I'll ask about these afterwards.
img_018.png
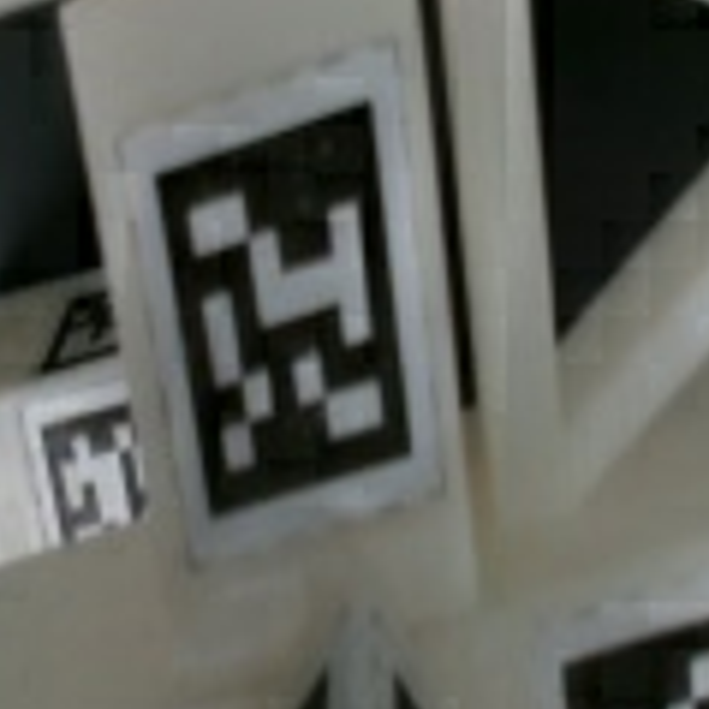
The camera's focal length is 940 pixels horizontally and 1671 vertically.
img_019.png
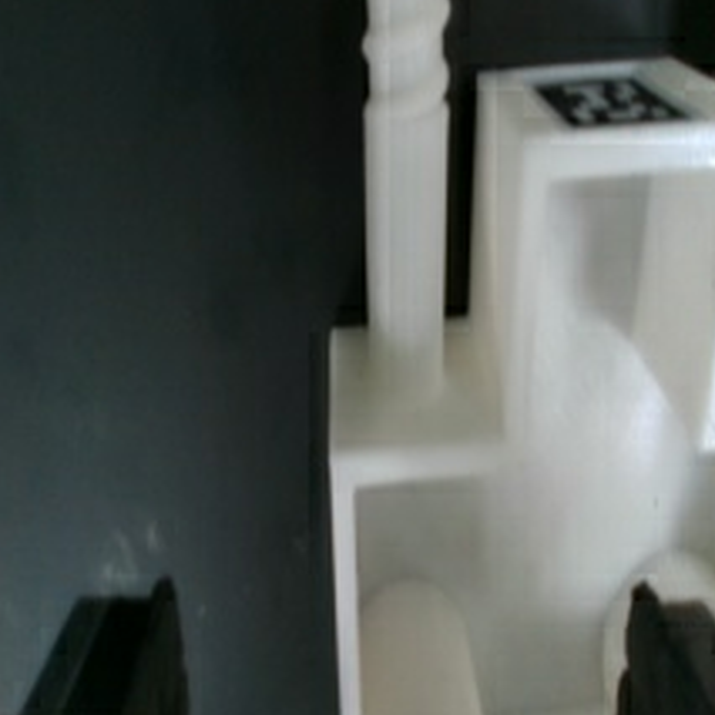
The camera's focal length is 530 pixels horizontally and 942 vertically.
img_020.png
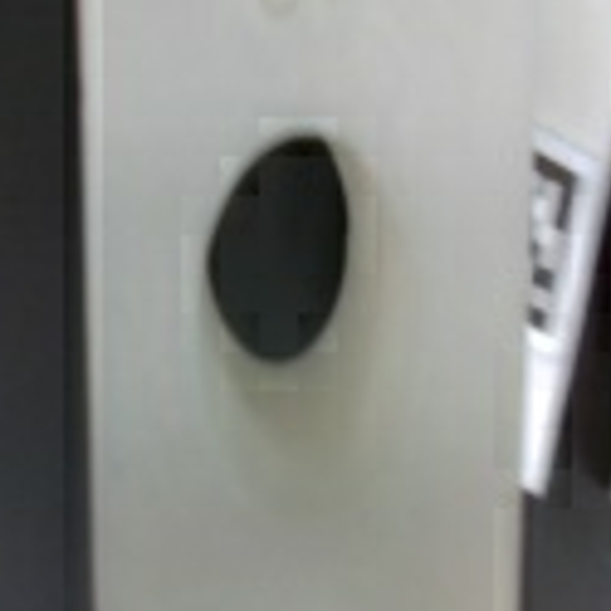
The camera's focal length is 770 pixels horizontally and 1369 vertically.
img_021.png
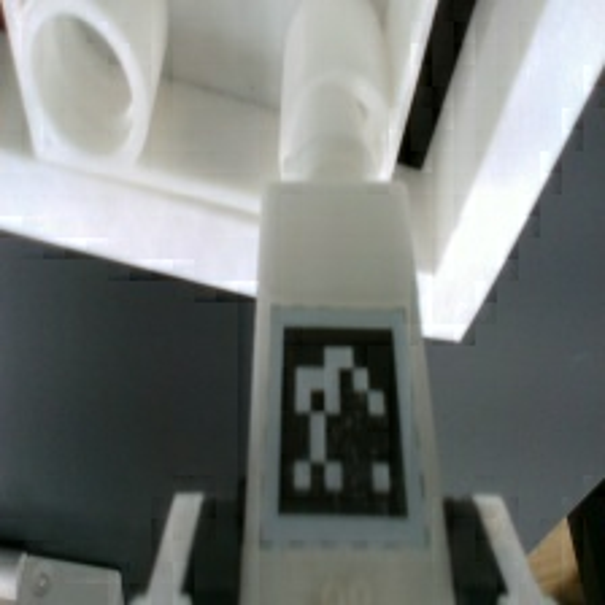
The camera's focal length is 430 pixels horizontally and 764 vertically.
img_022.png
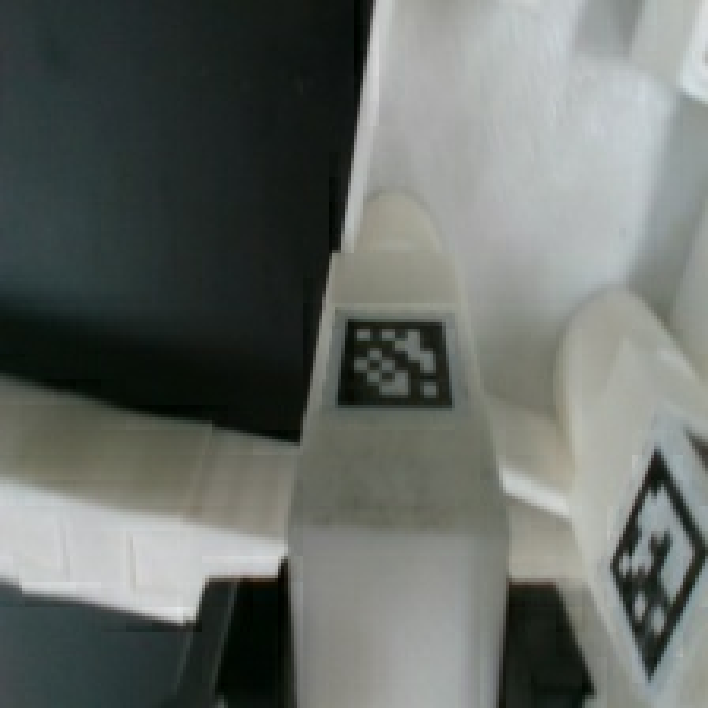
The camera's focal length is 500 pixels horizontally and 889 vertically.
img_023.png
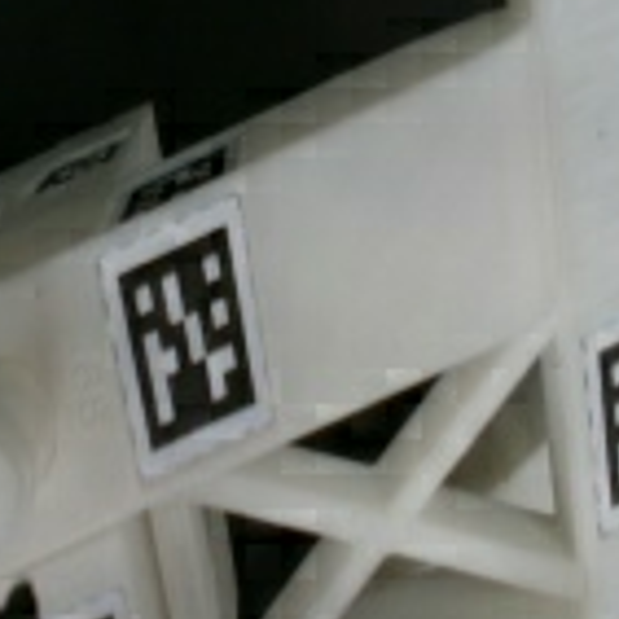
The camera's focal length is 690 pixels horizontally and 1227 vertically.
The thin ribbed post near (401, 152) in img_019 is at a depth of 9cm.
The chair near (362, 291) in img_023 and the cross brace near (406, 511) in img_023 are 3cm apart.
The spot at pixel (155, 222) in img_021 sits 13cm from the camera.
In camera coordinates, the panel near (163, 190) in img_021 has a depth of 13cm.
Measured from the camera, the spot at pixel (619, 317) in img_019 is 12cm away.
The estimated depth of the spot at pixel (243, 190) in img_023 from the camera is 12cm.
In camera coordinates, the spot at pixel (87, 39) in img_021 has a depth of 13cm.
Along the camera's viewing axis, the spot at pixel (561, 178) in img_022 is 15cm out.
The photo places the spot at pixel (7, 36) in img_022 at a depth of 14cm.
